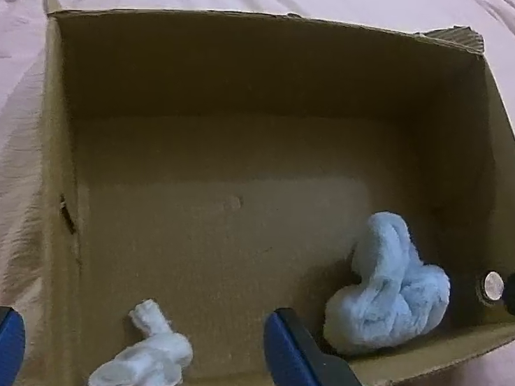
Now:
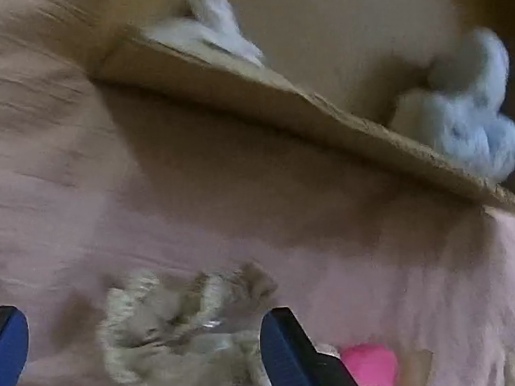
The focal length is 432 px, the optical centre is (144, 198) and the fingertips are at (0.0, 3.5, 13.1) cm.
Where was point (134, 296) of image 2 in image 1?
out of view
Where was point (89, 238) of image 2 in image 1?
out of view
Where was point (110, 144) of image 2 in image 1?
out of view
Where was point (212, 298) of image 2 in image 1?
out of view
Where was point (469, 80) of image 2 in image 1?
[370, 271]
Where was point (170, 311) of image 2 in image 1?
out of view
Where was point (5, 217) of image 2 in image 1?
out of view
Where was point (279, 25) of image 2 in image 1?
[203, 302]
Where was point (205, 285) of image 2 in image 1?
out of view
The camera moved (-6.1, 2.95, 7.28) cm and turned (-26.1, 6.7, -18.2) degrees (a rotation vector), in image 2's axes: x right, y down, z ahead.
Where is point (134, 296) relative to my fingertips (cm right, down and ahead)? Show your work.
Same point in image 1: out of view, so can't triangulate
Estimated depth ≈ 13.6 cm
Right of the camera = (x - centre x) * depth / focal length = (134 - 144) * 13.6 / 432 = -0.3 cm
Down from the camera = (y - centre y) * depth / focal length = (296 - 198) * 13.6 / 432 = 3.1 cm
Offset = (right, down, depth) - fingertips = (-0.3, 3.1, 13.6) - (0.0, 3.5, 13.1) = (-0.3, -0.4, 0.5) cm
Is that point where the fingertips would close? maybe
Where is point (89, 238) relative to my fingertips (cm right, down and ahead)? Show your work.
Same point in image 1: out of view, so can't triangulate
Estimated depth ≈ 14.4 cm
Right of the camera = (x - centre x) * depth / focal length = (89 - 144) * 14.4 / 432 = -1.8 cm
Down from the camera = (y - centre y) * depth / focal length = (238 - 198) * 14.4 / 432 = 1.3 cm
Offset = (right, down, depth) - fingertips = (-1.8, 1.3, 14.4) - (0.0, 3.5, 13.1) = (-1.8, -2.2, 1.3) cm
Is that point where the fingertips would close? no
